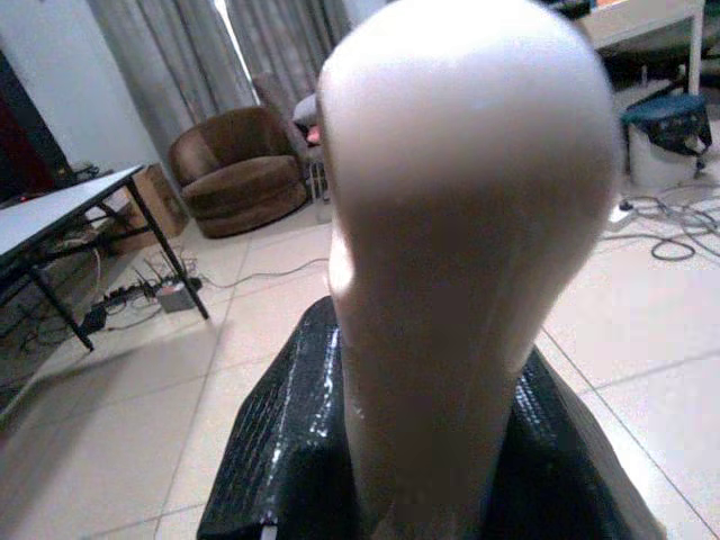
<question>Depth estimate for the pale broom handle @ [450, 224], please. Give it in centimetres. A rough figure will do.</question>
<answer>Its depth is about 6 cm.</answer>
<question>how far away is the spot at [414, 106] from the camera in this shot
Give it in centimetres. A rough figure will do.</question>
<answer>Looks like 6 cm.</answer>
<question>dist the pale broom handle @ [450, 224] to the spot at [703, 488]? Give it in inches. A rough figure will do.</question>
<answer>42 in</answer>
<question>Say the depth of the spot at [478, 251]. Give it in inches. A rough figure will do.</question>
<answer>Roughly 2 in.</answer>
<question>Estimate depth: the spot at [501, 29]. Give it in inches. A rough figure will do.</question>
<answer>I'd estimate 2 in.</answer>
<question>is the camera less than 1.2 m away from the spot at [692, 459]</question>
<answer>Yes</answer>
